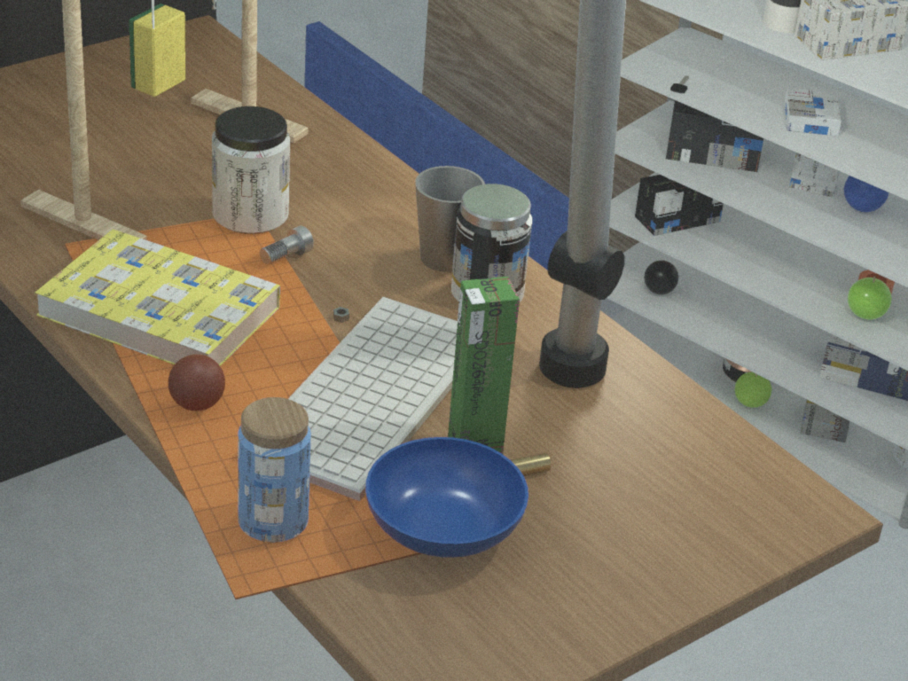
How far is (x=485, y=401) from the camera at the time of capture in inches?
70.96

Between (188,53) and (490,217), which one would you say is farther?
(188,53)

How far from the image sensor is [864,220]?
9.188ft

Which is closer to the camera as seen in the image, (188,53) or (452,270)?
(452,270)

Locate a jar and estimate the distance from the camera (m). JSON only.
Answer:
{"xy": [250, 169], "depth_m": 2.085}

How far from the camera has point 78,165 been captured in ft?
6.81

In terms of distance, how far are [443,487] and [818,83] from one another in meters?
1.32

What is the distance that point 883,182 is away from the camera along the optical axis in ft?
8.64

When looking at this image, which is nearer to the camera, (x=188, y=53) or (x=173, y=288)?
(x=173, y=288)

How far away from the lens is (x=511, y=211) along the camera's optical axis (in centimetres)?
199.4

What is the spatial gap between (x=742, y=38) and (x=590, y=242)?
3.040 ft

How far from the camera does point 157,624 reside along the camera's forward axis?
8.456 ft

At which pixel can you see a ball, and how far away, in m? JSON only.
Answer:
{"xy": [196, 382], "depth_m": 1.837}

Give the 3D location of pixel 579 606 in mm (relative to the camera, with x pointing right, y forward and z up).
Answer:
(113, 1688, -240)

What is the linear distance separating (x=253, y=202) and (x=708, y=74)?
3.293 ft

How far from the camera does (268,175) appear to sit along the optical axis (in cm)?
209.6

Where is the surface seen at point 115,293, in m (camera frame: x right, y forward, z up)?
(-0.357, 1.978, 0.050)

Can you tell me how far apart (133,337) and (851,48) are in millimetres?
1206

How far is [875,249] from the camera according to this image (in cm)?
273.6
